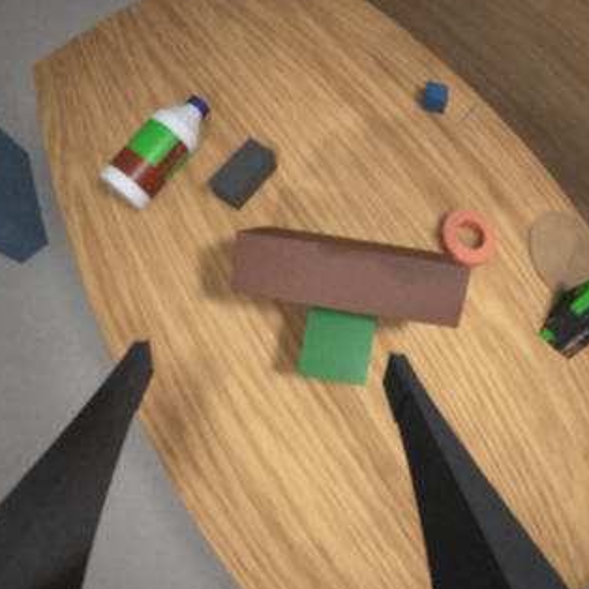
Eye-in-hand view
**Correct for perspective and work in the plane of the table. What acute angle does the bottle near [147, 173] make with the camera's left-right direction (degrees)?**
54 degrees

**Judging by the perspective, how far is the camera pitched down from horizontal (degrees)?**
76 degrees

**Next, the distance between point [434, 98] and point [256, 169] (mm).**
231 millimetres

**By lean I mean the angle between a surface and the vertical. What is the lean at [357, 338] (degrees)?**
90 degrees

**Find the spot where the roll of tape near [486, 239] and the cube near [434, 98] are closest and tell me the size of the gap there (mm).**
139 millimetres

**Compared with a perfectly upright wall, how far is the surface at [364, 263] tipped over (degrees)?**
64 degrees

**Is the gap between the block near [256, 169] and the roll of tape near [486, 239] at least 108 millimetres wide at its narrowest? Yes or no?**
Yes

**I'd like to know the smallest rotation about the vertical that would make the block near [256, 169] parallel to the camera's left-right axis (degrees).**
51 degrees

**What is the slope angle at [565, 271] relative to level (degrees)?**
0 degrees

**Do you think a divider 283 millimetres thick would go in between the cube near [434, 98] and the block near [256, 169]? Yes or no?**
No

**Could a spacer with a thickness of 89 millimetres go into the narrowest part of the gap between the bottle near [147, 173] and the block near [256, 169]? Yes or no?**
No

